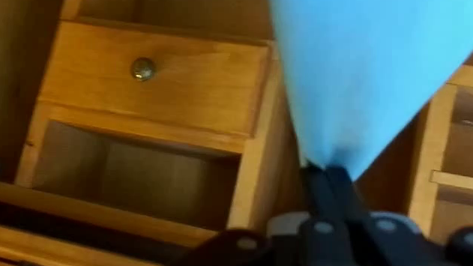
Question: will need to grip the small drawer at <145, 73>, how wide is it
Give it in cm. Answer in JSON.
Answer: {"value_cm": 7.9}

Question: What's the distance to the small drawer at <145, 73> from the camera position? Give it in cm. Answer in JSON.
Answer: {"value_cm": 47.3}

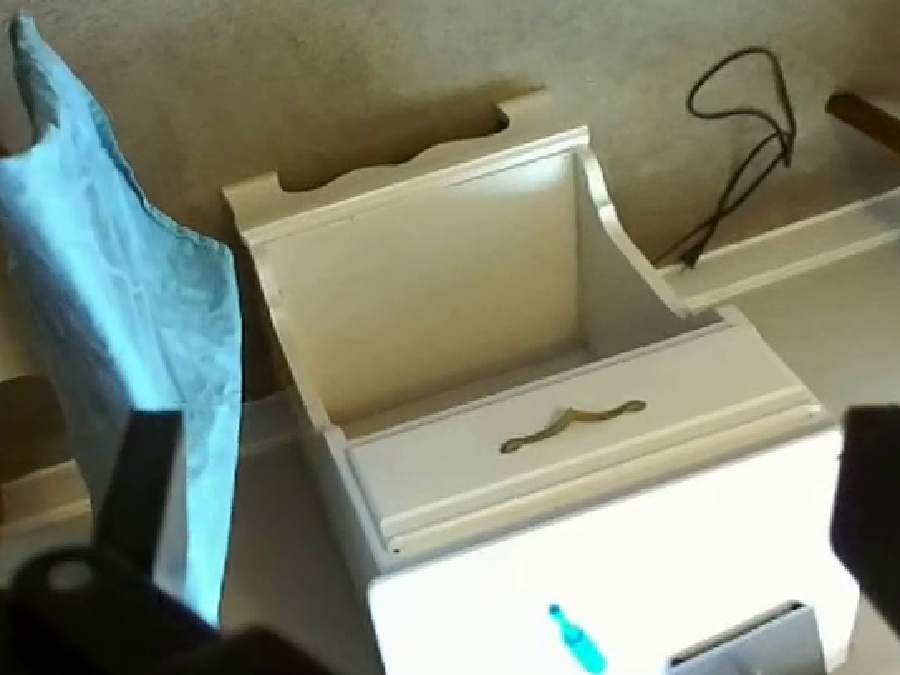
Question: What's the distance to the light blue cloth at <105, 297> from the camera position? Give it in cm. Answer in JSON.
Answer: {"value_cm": 63.2}

